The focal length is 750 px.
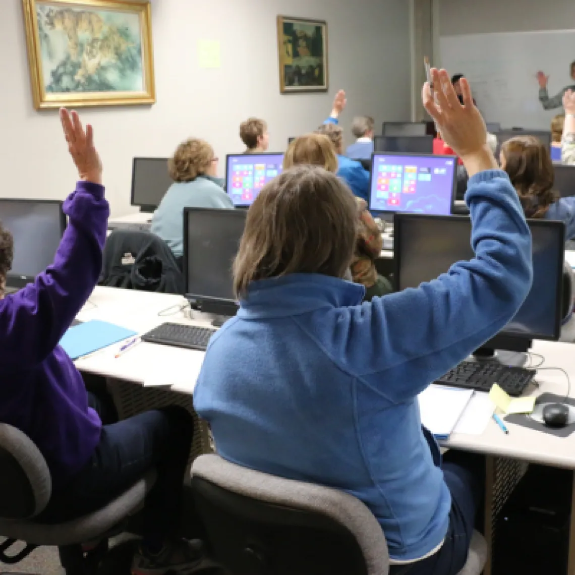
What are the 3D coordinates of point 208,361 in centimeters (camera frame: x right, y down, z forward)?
(-15, 14, 142)

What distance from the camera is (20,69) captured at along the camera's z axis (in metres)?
4.60

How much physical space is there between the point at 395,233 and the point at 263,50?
15.5ft

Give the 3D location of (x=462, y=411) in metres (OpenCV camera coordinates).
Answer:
(0.45, 0.31, 1.89)

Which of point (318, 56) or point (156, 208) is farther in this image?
point (318, 56)

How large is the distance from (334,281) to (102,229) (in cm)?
75

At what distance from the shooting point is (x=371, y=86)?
8.35 meters

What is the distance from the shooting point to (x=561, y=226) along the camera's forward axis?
2027 mm

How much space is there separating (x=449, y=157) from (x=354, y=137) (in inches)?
162

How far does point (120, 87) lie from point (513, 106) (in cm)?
508

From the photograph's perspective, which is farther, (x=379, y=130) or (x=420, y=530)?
(x=379, y=130)

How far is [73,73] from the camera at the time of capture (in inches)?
195

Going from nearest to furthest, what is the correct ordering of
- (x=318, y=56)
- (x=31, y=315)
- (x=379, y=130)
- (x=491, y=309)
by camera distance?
(x=491, y=309), (x=31, y=315), (x=318, y=56), (x=379, y=130)

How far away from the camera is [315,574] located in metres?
1.30

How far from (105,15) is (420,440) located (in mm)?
4558

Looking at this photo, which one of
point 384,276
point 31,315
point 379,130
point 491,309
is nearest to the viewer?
point 491,309

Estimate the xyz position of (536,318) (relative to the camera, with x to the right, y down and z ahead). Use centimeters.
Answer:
(71, 9, 213)

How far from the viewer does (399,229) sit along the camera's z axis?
2.33 meters

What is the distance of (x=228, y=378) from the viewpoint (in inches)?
53.0

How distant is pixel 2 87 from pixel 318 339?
12.9ft

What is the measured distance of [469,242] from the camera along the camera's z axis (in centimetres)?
221

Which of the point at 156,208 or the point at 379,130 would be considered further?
the point at 379,130

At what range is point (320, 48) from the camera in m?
7.36
